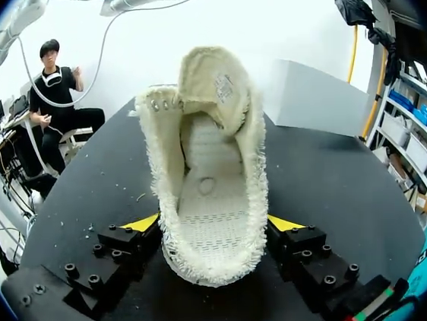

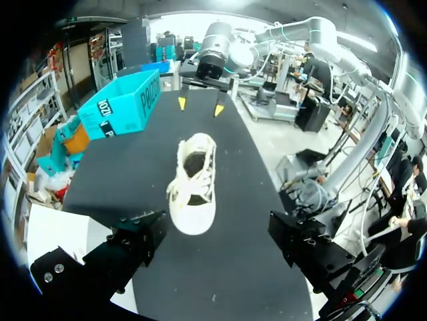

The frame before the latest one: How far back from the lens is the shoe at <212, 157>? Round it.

7 inches

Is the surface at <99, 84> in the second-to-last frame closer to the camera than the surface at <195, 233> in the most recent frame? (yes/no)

no

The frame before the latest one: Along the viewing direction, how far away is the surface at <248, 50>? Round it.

44 inches

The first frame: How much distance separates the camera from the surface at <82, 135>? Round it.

53 inches

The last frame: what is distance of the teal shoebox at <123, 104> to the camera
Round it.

14 inches

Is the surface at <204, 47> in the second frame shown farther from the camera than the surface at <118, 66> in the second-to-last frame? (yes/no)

no

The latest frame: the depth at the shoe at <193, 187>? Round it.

10 inches

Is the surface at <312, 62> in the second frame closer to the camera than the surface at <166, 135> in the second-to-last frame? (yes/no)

no

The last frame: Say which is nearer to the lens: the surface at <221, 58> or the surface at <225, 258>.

the surface at <225, 258>

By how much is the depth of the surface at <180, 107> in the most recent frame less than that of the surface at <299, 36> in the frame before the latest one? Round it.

15 inches

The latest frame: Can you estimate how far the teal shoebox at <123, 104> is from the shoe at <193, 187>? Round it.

15 inches

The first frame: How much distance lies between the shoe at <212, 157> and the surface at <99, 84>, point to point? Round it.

67 inches

